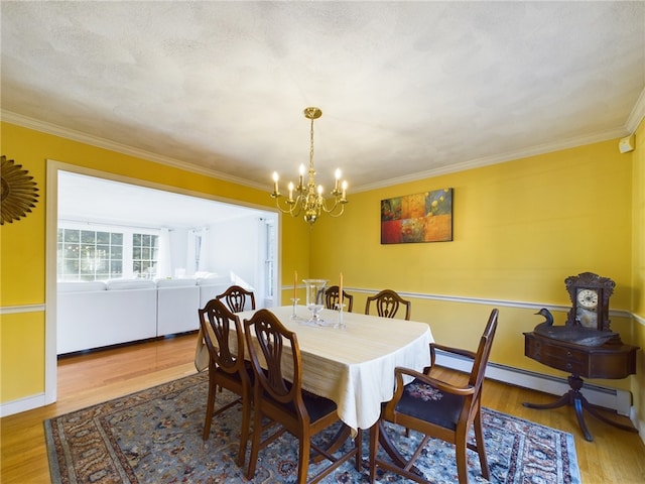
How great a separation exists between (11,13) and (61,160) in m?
1.60

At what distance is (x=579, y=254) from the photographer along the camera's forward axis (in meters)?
2.64

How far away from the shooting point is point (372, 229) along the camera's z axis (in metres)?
4.24

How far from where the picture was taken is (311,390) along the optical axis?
1.54 meters

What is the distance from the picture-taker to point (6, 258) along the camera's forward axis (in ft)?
7.65

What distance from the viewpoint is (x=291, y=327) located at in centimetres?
218

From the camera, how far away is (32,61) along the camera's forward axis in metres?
1.65

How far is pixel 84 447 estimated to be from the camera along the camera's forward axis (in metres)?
1.92

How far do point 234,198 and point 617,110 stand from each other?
3.96 metres

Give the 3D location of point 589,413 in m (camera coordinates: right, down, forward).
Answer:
(2.27, 1.47, 2.39)

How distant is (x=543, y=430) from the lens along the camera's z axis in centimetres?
214

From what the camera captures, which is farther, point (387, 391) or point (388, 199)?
point (388, 199)

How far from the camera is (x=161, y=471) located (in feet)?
5.58

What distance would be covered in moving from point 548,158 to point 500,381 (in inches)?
93.9

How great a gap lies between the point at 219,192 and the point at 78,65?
83.6 inches

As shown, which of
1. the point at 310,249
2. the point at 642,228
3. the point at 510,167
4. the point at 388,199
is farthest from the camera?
the point at 310,249

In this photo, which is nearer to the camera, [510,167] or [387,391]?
[387,391]

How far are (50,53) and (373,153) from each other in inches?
101

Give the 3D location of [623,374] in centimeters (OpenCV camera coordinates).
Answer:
(219, 97, 204)

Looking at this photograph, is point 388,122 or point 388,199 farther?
point 388,199

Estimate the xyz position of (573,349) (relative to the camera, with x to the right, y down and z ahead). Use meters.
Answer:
(1.92, 0.82, 2.14)

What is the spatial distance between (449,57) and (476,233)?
87.0 inches

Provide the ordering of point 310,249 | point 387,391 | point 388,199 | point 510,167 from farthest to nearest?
point 310,249, point 388,199, point 510,167, point 387,391
